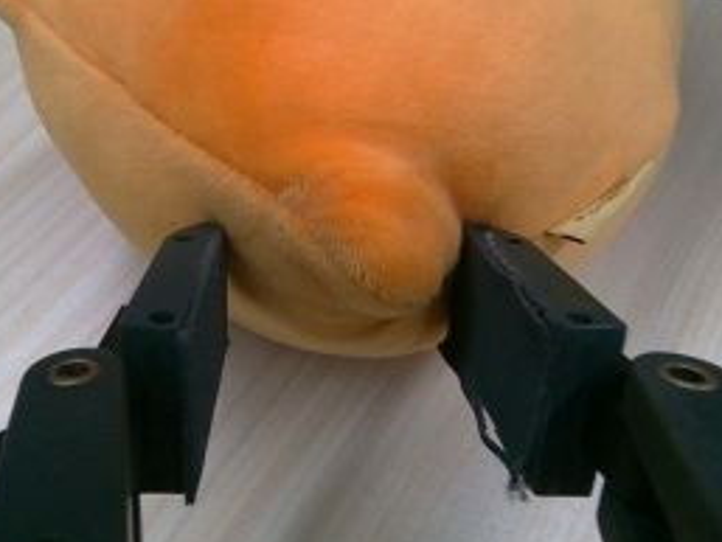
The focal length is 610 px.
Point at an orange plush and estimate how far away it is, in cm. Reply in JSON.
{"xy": [335, 80], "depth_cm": 10.5}
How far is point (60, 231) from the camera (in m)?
0.181
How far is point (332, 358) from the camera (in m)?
0.158
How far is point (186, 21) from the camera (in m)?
0.112
